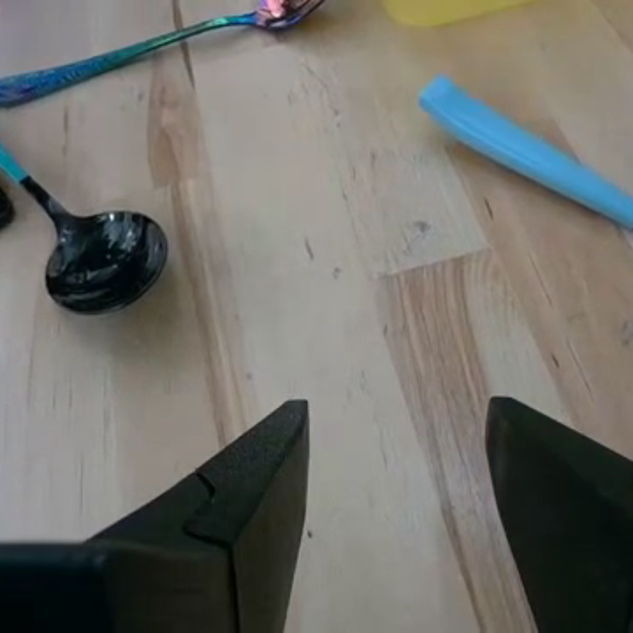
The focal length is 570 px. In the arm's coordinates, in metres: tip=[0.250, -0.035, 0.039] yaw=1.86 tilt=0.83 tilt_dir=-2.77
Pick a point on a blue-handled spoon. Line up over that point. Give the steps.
Blue-handled spoon: at (625, 201)
Where the gripper would land: (402, 483)
Offset right in the picture ≈ 0.077 m
Offset up in the picture ≈ 0.089 m
Picture right, in the arm's axes = (cos(yaw), sin(yaw)) = (cos(1.86), sin(1.86)) = (-0.285, 0.958)
Picture up, in the arm's axes = (-sin(yaw), cos(yaw)) = (-0.958, -0.285)
Move = offset right × picture right + offset up × picture up = 0.077 × (-0.285, 0.958) + 0.089 × (-0.958, -0.285) = (-0.107, 0.048) m
Target = tip + move = (0.250, -0.035) + (-0.107, 0.048) = (0.143, 0.013) m
Length of the move = √((-0.107)² + 0.048²) = 0.117 m
Lined up before moving (within 0.02 m)? 0.117 ≥ 0.02, so no
